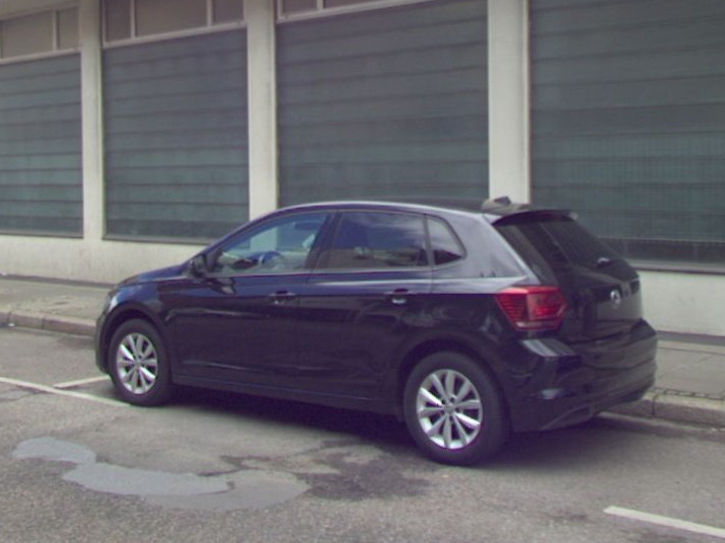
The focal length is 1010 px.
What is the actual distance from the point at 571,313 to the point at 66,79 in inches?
427

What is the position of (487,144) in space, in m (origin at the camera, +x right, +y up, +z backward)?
(1.25, 1.27, -10.30)

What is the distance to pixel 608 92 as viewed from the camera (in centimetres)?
943

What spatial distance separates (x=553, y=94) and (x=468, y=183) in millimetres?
1245

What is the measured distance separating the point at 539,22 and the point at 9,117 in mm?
9188

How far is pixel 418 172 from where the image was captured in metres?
10.9

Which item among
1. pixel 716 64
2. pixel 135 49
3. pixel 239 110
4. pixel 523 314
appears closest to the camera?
pixel 523 314

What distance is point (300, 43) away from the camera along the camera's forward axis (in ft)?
38.6

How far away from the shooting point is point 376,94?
11.0 meters

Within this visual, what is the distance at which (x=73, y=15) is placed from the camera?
14764mm

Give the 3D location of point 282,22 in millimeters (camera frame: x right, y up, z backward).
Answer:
(-942, 2854, -11707)

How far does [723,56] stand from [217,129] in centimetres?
616

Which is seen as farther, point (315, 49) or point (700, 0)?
point (315, 49)

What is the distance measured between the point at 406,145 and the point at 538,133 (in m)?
1.67

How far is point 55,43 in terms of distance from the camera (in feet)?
47.7

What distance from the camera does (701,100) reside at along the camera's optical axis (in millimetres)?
8861

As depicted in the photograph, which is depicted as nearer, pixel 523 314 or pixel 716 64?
pixel 523 314

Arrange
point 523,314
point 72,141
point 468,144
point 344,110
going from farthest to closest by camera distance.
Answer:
point 72,141 → point 344,110 → point 468,144 → point 523,314

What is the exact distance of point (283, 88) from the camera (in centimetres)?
1189

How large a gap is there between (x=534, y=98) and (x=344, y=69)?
2.42 metres

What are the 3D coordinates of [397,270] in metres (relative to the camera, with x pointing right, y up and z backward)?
(0.20, 0.01, -5.79)

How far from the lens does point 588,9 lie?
946 cm

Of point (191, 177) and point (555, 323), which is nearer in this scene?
point (555, 323)
